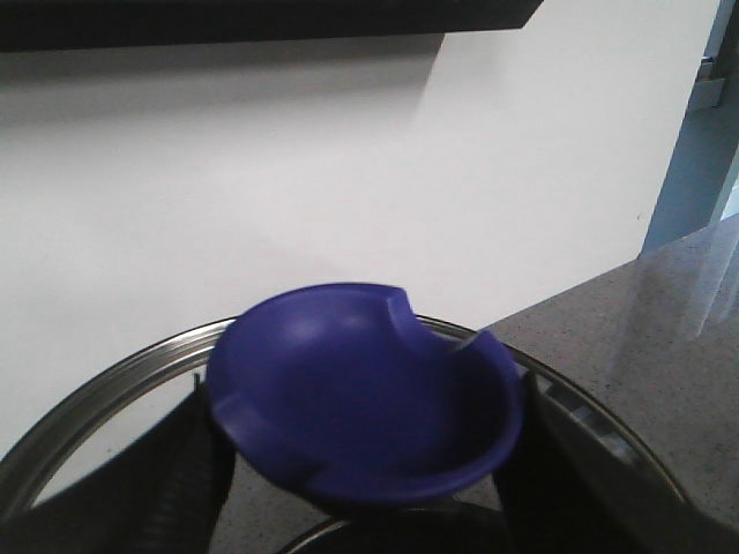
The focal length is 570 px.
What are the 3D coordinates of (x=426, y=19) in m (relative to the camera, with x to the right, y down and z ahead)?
(0.030, -0.124, 0.302)

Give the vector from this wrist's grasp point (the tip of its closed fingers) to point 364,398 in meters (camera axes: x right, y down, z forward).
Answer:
(-0.001, -0.003, 0.003)

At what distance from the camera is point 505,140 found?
1.577ft

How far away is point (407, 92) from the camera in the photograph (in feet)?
1.30

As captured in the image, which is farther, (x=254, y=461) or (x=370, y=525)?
(x=370, y=525)

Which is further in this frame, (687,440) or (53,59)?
(687,440)

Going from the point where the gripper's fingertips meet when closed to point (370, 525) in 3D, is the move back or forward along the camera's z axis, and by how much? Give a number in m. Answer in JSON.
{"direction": "forward", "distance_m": 0.130}

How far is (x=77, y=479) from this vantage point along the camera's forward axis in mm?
74

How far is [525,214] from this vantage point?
54.6cm

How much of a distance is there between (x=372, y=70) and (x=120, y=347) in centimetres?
23.2

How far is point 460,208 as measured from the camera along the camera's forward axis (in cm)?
48.1

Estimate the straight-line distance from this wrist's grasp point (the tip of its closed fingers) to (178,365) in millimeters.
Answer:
83

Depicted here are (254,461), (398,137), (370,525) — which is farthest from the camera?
(398,137)

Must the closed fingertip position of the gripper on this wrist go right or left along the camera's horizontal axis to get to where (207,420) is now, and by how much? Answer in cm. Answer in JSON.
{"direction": "left", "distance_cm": 3.1}

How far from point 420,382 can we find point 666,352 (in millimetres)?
519

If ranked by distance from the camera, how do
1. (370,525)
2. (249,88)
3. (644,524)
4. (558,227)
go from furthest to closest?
(558,227) → (249,88) → (370,525) → (644,524)

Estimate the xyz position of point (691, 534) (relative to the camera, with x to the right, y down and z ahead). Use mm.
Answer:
(37, 32, 65)

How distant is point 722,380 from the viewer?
526 mm

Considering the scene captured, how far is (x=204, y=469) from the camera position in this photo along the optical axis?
107 mm

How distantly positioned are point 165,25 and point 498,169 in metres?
0.33

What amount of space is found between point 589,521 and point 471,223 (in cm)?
42.0

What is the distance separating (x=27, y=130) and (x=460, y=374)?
0.24m

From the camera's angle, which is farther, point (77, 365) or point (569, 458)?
point (77, 365)

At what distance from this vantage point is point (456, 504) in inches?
9.84

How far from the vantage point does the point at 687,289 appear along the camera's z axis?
25.87 inches

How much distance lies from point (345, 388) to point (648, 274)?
0.65 meters

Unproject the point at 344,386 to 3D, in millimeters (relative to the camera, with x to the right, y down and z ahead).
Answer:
(-5, 28, 122)
